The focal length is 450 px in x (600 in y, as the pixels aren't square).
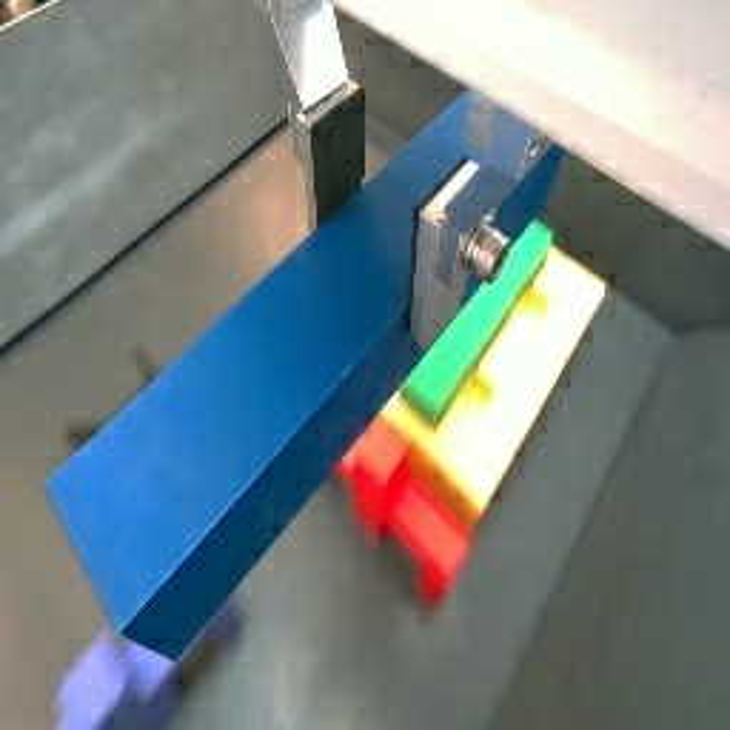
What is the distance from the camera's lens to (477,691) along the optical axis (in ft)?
1.133

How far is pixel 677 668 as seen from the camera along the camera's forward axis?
0.281 meters

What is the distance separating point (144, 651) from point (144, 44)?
52.2cm

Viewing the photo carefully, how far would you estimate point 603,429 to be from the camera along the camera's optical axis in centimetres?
43.9

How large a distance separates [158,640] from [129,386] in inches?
15.90

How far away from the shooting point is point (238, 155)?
60.9cm

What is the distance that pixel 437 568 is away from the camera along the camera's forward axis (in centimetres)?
32.3

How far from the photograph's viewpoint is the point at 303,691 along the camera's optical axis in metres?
0.345

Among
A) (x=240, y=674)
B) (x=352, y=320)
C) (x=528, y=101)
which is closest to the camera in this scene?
(x=528, y=101)

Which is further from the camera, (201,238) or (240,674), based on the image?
(201,238)

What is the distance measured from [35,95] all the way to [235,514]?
0.562 metres

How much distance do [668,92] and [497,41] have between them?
0.073ft

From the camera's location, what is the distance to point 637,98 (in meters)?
0.051

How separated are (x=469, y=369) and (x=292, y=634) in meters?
0.222

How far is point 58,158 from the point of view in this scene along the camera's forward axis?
0.501 meters

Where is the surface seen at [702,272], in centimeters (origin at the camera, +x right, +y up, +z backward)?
(34.2, 6.9, -43.5)

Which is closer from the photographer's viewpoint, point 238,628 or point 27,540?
point 238,628

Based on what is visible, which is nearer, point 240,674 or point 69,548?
point 240,674

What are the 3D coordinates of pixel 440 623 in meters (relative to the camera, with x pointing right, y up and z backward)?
(0.069, -0.160, -0.366)

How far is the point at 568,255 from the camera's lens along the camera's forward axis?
52.9cm

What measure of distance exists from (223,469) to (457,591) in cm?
32.0

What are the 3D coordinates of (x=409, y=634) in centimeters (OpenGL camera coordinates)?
(4.3, -16.6, -36.3)

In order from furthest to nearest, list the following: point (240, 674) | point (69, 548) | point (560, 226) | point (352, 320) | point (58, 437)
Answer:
point (560, 226), point (58, 437), point (69, 548), point (240, 674), point (352, 320)
